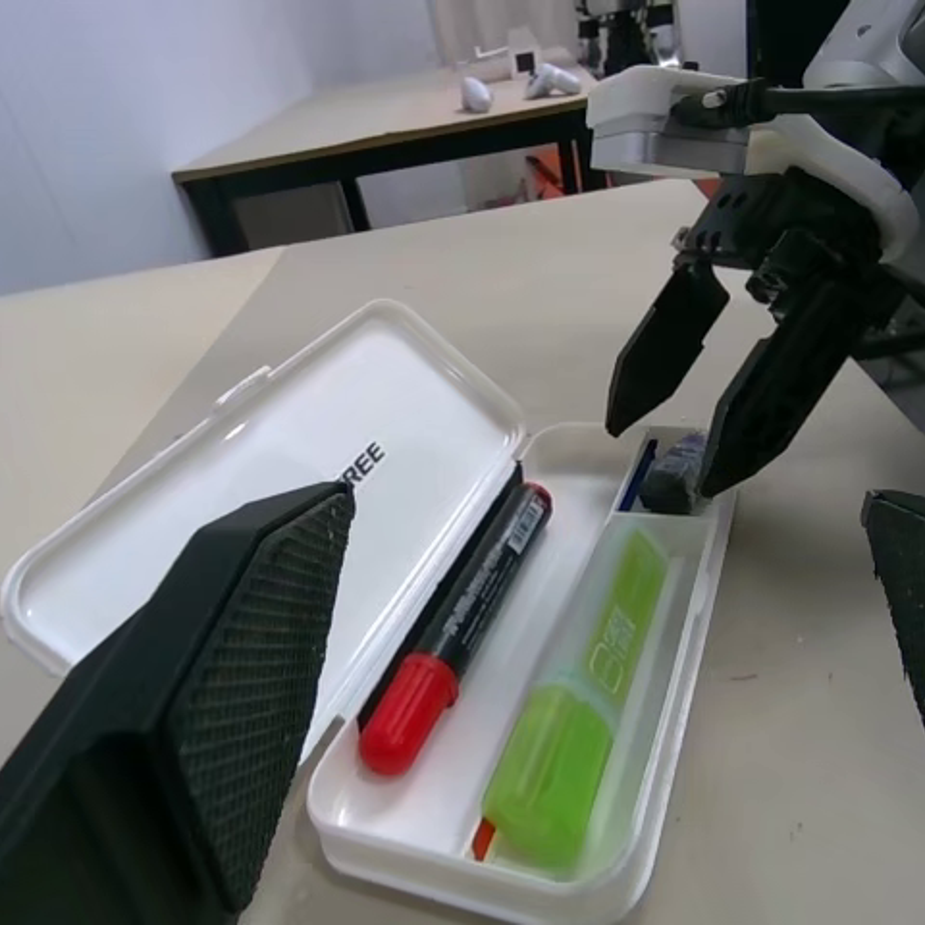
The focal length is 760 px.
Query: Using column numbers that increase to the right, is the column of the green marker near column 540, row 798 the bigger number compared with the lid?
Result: yes
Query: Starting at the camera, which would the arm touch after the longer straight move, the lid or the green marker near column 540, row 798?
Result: the lid
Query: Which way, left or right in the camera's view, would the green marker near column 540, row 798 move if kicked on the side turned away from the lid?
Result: left
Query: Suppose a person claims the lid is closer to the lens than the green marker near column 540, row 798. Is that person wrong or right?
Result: wrong
